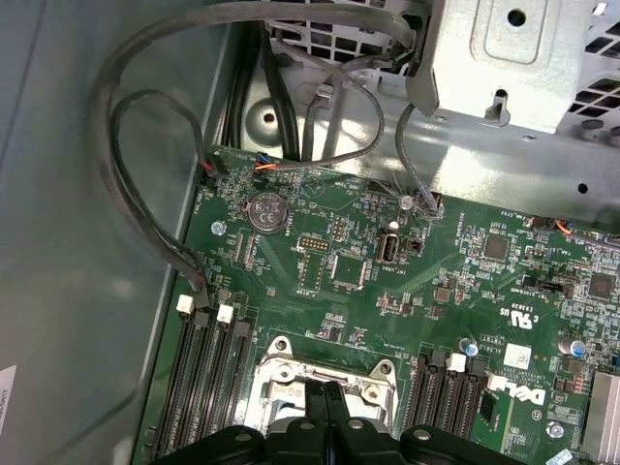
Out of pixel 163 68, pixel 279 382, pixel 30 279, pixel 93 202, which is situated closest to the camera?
pixel 30 279

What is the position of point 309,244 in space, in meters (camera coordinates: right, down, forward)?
(0.000, 0.004, 0.204)

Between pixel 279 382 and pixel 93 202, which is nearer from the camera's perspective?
pixel 93 202

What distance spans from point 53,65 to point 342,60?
0.508ft

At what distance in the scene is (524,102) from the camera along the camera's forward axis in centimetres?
12.3

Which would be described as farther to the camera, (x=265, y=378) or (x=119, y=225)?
(x=265, y=378)

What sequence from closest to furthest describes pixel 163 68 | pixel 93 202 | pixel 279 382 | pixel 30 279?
pixel 30 279 < pixel 93 202 < pixel 163 68 < pixel 279 382

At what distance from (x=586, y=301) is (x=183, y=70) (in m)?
0.230

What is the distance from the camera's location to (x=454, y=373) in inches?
7.52

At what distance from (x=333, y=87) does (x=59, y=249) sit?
16.6cm

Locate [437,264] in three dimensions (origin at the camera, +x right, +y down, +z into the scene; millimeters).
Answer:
(67, 15, 202)

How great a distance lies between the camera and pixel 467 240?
0.666ft

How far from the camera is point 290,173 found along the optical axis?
0.678ft

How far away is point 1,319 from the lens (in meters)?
0.095

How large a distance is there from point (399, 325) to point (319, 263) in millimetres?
53

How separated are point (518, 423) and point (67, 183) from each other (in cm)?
22.8

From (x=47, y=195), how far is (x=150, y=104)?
59mm

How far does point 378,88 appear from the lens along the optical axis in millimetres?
224

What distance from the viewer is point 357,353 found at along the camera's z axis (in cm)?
20.0

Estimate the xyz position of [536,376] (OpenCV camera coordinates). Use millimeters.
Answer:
(118, 73, 198)

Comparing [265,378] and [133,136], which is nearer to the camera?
[133,136]

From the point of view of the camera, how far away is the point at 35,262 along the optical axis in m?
0.101

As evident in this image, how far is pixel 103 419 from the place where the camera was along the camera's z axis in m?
0.162
